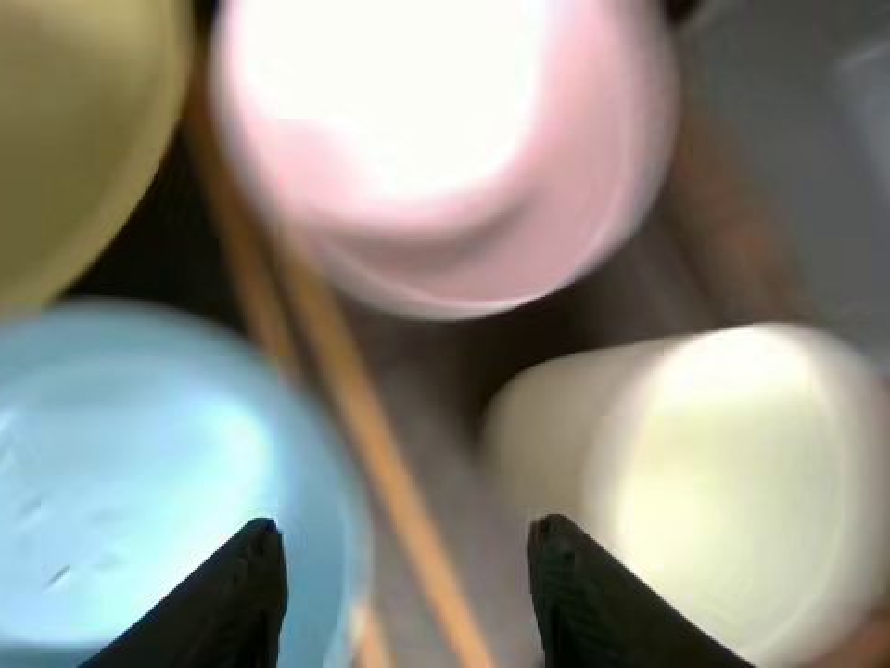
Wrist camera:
Fingertip proximity: the light-blue bowl at pixel (26, 501) or the chopsticks at pixel (360, 448)? -> the chopsticks
